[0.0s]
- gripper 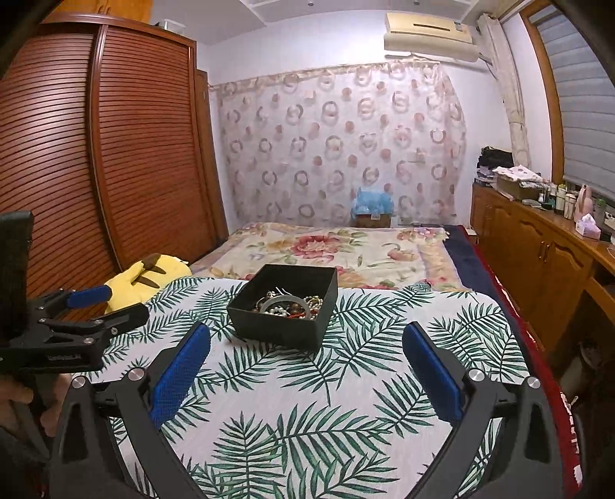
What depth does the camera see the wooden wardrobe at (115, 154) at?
About 673 mm

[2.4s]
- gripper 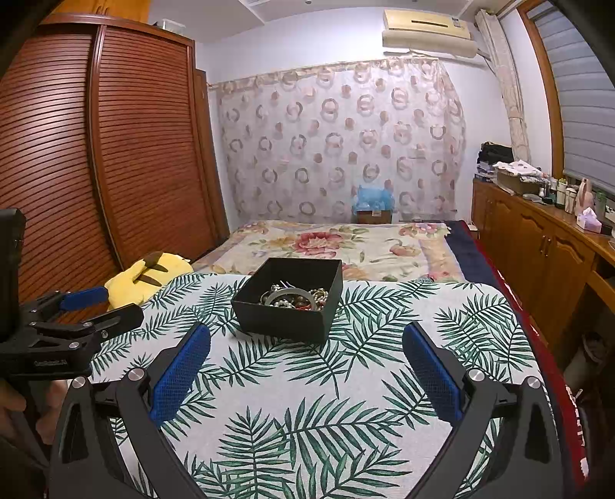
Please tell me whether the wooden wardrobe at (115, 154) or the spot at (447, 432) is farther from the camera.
The wooden wardrobe at (115, 154)

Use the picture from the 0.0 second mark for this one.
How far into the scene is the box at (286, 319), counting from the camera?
About 277 mm

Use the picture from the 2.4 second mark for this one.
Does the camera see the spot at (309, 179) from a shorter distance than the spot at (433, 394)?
Nope

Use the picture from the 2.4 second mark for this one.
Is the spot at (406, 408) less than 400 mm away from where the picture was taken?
Yep

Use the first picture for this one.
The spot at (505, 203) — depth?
About 1201 mm

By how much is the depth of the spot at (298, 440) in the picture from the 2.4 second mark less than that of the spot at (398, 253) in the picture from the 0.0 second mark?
957 mm

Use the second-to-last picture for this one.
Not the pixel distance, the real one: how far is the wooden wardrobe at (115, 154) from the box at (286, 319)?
About 1007 mm

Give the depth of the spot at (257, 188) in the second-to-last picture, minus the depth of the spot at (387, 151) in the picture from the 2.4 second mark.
399 mm

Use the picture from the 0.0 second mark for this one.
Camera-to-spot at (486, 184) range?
About 1527 mm

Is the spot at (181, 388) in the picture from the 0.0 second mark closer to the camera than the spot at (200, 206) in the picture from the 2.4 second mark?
Yep

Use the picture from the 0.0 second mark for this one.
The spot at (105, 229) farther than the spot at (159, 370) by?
About 629 mm

